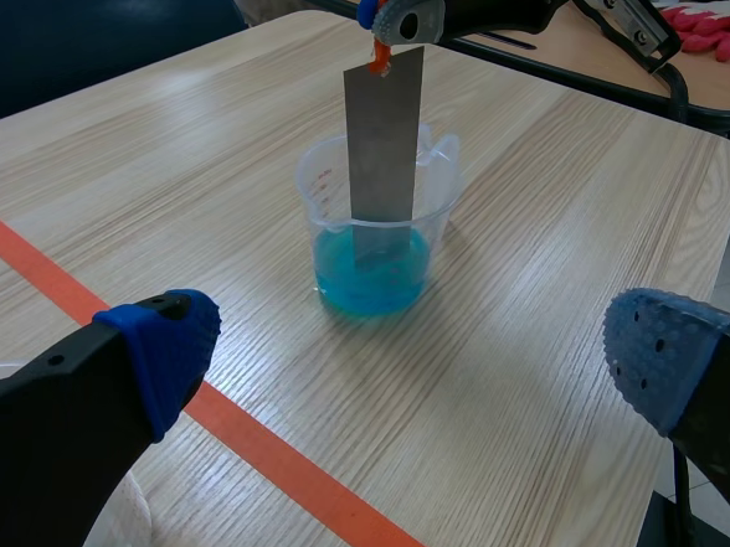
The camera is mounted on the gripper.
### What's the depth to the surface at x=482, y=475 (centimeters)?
24.6

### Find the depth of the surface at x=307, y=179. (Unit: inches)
11.3

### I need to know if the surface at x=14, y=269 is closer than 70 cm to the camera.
Yep.

